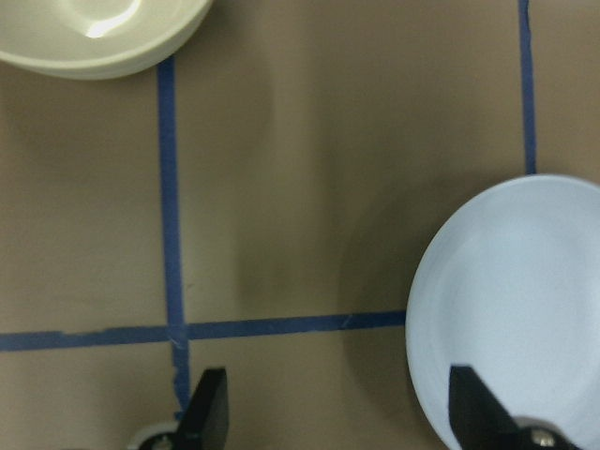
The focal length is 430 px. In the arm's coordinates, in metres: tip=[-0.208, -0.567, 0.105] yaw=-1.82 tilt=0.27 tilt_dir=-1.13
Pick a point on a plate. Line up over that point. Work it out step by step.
Plate: pixel (504, 297)
Going straight down, the gripper lands at: (286, 330)
Error right in the image ≈ 0.150 m
Error up in the image ≈ 0.014 m
Image right, in the arm's axes = (cos(yaw), sin(yaw)) = (cos(-1.82), sin(-1.82)) = (-0.247, -0.969)
Image up, in the arm's axes = (-sin(yaw), cos(yaw)) = (0.969, -0.247)
Move = error right × image right + error up × image up = 0.150 × (-0.247, -0.969) + 0.014 × (0.969, -0.247) = (-0.023, -0.149) m
Target = tip + move = (-0.208, -0.567) + (-0.023, -0.149) = (-0.231, -0.716) m
Distance to move = √((-0.023)² + (-0.149)²) = 0.151 m
Lined up to begin with (within 0.02 m)? 0.151 ≥ 0.02, so no
